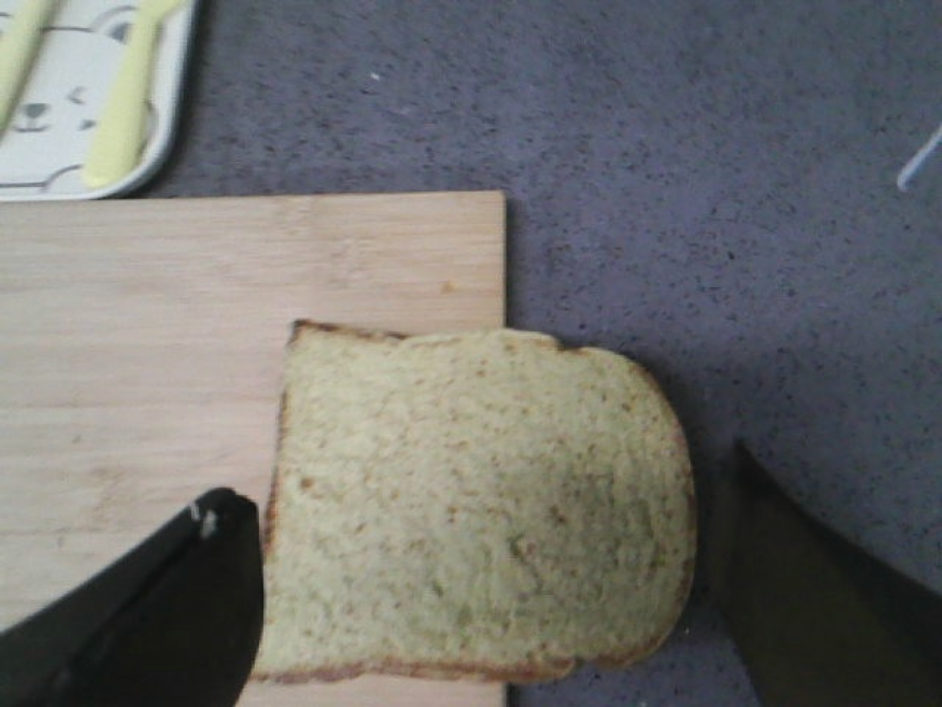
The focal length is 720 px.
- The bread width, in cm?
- approximately 14.4 cm
